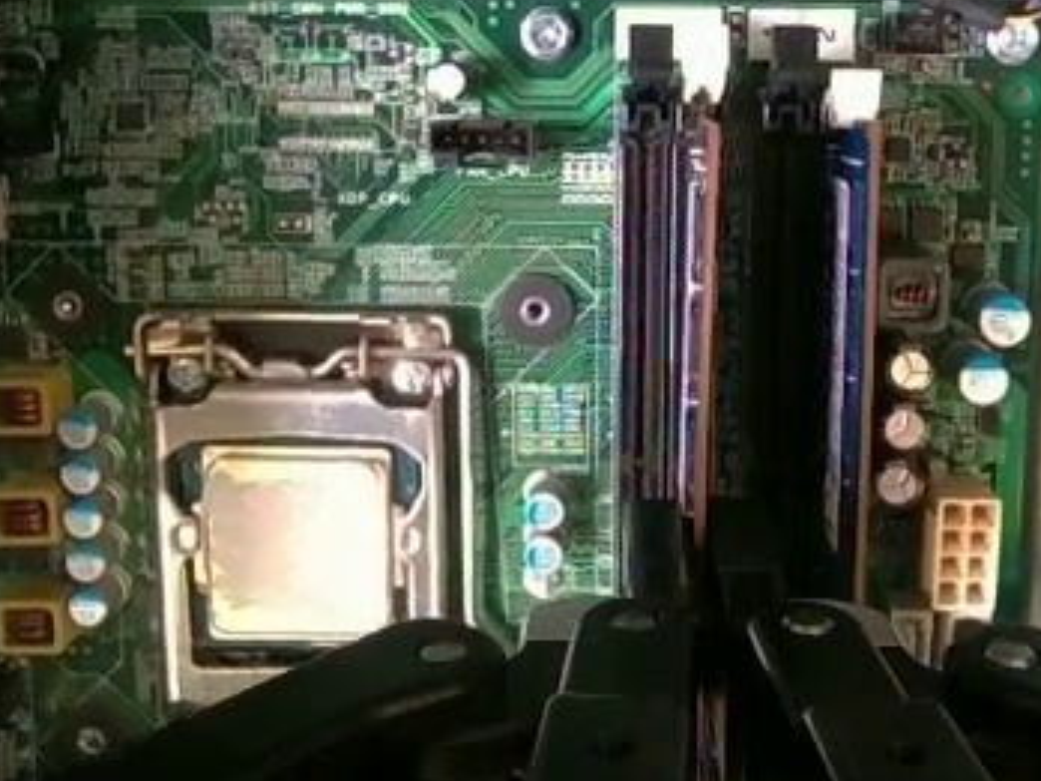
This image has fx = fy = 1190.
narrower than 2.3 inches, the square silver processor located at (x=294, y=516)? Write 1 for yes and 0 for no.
1
